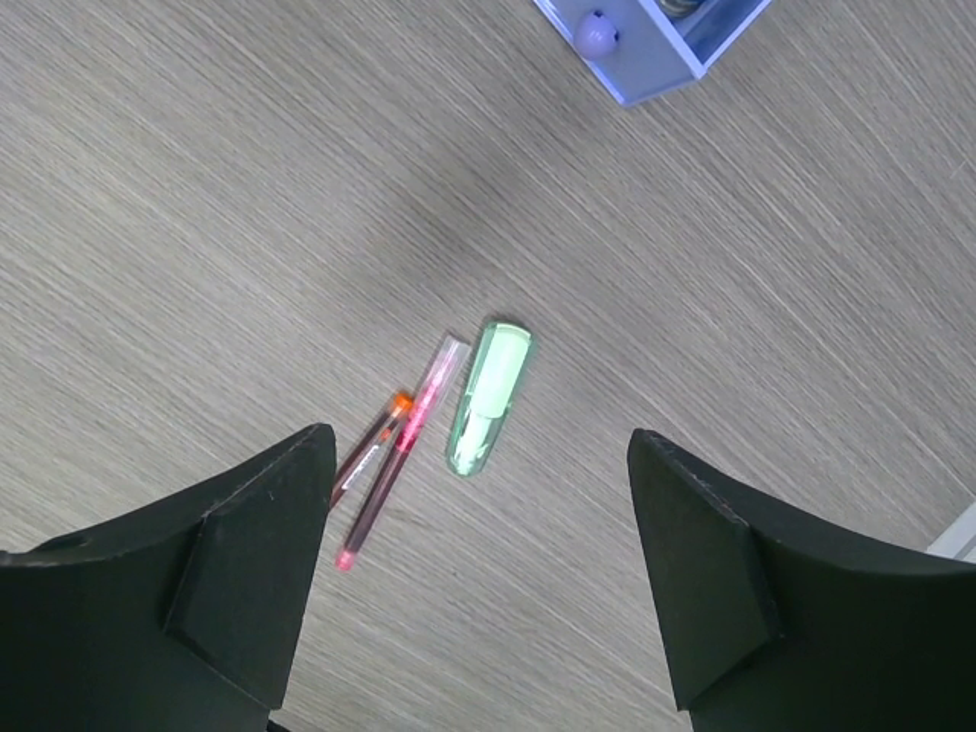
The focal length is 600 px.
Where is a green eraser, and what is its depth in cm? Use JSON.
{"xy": [488, 394], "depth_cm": 30.8}
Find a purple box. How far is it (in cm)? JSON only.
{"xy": [656, 52], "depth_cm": 23.6}
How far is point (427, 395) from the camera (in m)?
0.309
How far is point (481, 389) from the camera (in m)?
0.307
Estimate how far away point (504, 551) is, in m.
0.344
